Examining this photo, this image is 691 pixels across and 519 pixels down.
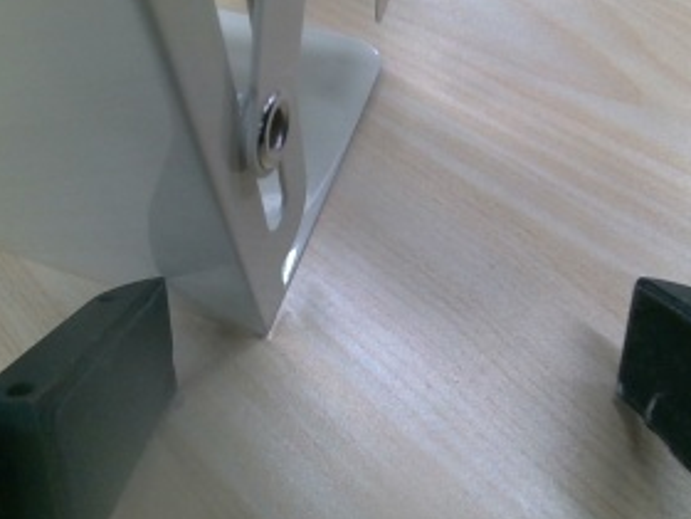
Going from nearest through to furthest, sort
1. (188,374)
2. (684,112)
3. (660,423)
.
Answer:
(660,423), (188,374), (684,112)

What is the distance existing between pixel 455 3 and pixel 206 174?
0.12 m

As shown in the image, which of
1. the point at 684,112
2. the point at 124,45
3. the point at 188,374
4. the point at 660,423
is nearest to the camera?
the point at 124,45

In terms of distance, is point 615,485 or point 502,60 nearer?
point 615,485

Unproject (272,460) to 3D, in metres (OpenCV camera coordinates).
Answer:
(-0.013, 0.036, 0.095)

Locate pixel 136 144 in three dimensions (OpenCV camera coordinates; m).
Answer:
(-0.024, -0.013, 0.061)

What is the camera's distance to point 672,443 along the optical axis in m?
0.08

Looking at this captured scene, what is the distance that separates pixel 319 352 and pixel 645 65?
116 mm

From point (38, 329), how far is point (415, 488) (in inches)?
3.16

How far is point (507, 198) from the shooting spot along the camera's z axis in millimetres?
122

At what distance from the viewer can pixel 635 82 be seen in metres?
0.14

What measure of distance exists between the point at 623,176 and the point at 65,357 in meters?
0.12

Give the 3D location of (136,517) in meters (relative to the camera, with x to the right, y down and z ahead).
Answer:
(-0.036, 0.044, 0.091)

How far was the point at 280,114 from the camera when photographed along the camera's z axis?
0.224 feet

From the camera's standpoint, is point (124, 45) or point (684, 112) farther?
point (684, 112)

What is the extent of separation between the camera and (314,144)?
0.13 metres

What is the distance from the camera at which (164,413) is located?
3.89 inches

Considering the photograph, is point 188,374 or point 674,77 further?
point 674,77

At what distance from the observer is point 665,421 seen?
7.7cm

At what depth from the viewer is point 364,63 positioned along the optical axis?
0.14m

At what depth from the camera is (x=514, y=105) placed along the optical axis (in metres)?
0.14

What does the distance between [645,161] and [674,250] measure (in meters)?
0.02

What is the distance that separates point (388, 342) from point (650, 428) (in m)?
0.05
